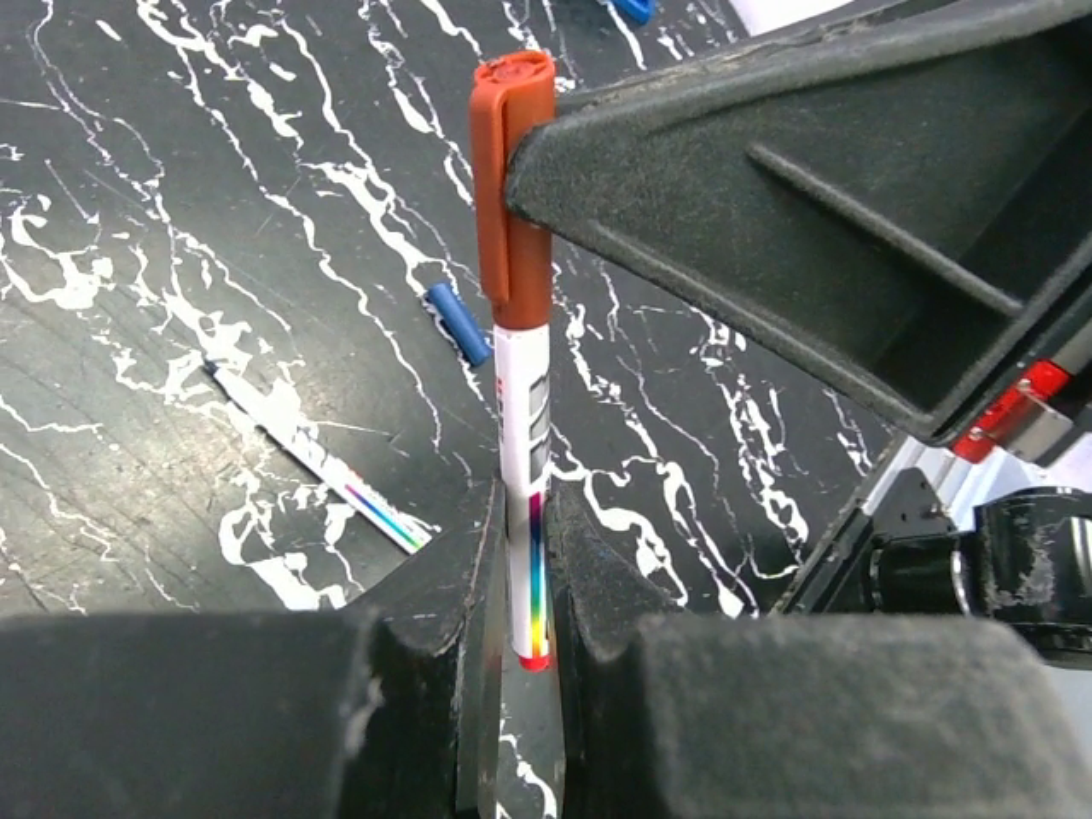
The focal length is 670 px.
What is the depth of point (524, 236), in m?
0.103
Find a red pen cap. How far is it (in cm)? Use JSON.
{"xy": [514, 86], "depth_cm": 9.2}
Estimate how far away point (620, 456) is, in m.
0.356
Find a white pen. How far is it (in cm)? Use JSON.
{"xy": [282, 425], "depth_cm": 26.4}
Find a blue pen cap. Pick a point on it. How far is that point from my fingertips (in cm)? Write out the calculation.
Where the fingertips would meet: pixel (525, 499), depth ≈ 14.9 cm
Blue pen cap: pixel (441, 297), depth ≈ 31.4 cm
Forward = object depth − fingertip depth = 31.4 − 14.9 = 16.5 cm
Right of the fingertips ≈ -4.2 cm
Down from the fingertips ≈ -7.3 cm
Total distance = √(forward² + right² + down²) = √(16.5² + (-4.2)² + (-7.3)²) = 18.5 cm
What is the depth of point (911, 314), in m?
0.114
